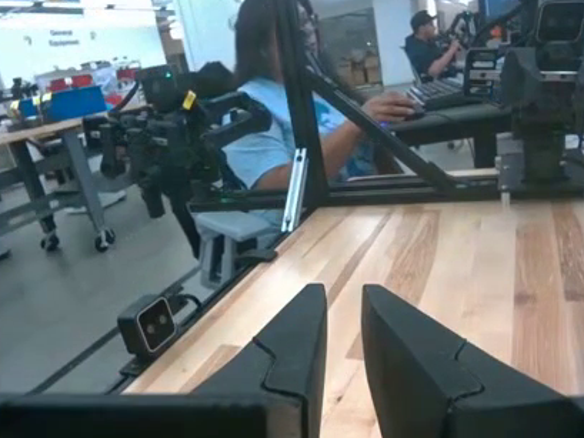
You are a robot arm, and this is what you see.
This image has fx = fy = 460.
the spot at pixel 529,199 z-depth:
0.67 m
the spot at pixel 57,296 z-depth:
2.73 m
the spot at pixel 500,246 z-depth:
0.56 m
